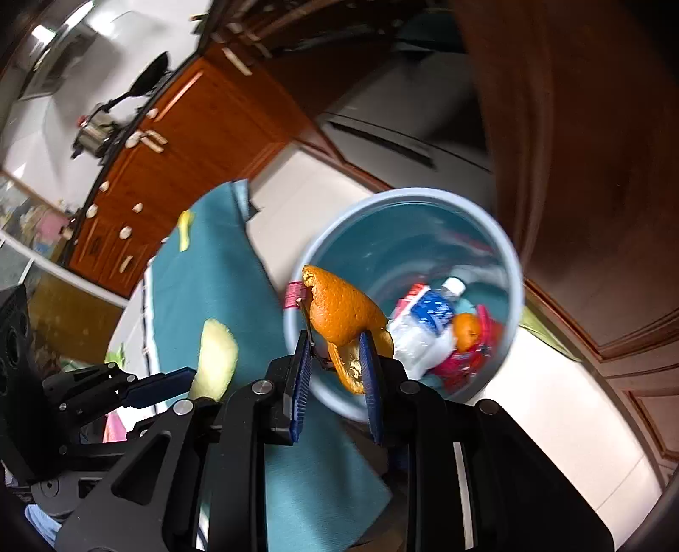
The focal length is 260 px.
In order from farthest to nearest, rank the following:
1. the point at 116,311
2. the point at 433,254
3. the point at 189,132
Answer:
1. the point at 116,311
2. the point at 189,132
3. the point at 433,254

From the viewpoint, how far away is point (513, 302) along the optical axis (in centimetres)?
17.2

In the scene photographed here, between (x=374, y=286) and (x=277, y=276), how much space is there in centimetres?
64.9

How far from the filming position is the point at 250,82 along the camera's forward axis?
0.683 metres

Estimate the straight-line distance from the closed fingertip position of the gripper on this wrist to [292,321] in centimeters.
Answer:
14.9

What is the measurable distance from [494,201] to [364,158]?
1.411 feet

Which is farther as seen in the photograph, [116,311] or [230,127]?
[116,311]

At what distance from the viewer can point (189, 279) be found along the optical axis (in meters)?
0.336

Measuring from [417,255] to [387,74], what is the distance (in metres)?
0.257

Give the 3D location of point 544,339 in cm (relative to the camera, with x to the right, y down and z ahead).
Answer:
(46.8, 14.7, 43.5)

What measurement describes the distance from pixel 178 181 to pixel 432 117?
1.147 m

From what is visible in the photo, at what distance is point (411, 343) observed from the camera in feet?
1.284

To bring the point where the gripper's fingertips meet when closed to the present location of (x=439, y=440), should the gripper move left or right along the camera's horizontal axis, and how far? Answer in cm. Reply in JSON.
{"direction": "right", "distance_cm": 2.6}

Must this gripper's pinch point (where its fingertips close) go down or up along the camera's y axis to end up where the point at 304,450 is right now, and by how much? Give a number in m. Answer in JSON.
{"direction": "down", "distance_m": 0.112}

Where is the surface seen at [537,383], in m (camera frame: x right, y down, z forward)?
(0.453, 0.246, 0.417)

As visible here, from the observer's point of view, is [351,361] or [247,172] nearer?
[351,361]

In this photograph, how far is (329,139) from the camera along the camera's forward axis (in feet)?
2.469

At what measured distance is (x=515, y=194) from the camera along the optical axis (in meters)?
0.254

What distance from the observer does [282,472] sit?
0.159 m

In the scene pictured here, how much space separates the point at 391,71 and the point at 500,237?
236mm

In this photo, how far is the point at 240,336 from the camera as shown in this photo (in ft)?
0.826

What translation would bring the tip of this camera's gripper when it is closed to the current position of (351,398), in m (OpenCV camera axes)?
(0.014, 0.080, 0.095)

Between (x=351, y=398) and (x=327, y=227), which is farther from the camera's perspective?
(x=327, y=227)

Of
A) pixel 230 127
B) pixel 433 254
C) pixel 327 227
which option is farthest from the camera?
pixel 230 127

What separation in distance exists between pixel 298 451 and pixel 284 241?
0.921 metres

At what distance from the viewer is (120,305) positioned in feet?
3.556

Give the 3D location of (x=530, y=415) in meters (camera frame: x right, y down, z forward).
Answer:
(0.434, 0.316, 0.395)
